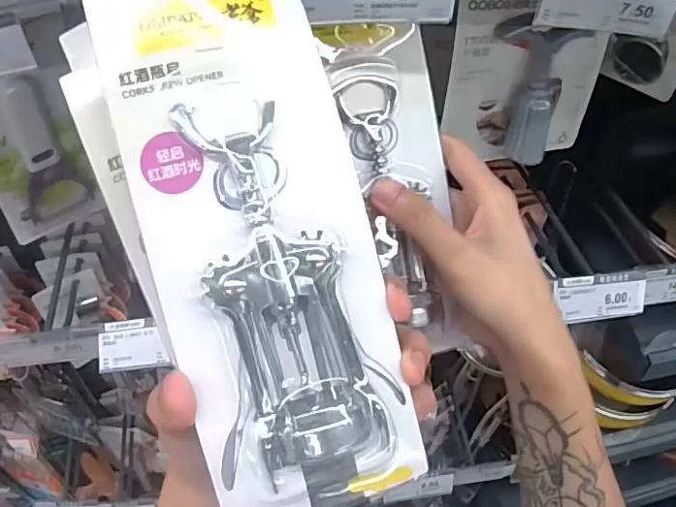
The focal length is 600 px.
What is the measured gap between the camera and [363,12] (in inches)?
11.63

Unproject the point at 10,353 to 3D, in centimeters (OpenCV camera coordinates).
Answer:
(-27.1, 8.2, 44.2)

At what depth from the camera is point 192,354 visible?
0.22 metres

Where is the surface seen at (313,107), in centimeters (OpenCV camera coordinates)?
(-0.9, -6.0, 24.1)

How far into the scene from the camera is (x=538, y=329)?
32.1 centimetres

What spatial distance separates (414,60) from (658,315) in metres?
0.46

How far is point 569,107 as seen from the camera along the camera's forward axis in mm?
474

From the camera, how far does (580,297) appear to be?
502 mm

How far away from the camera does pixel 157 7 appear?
0.22 meters

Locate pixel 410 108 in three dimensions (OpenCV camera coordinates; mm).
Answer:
(45, -86, 353)

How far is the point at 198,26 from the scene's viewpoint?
22.5 cm

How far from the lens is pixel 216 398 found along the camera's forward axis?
8.73 inches

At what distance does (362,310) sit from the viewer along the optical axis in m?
0.24

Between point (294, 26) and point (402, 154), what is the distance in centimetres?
13.0
